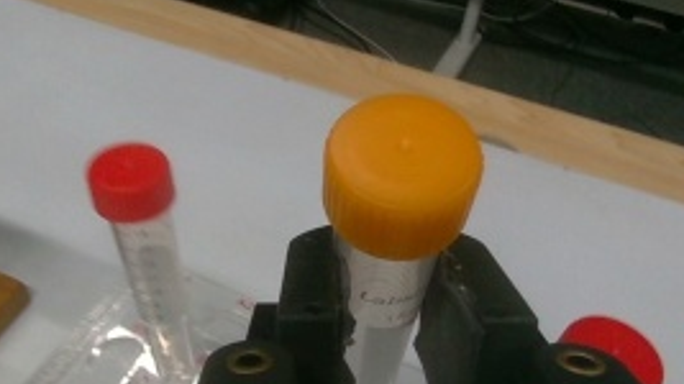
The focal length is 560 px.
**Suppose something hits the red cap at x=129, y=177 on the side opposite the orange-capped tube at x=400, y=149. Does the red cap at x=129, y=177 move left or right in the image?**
right

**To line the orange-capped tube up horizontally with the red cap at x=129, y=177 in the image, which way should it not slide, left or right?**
right

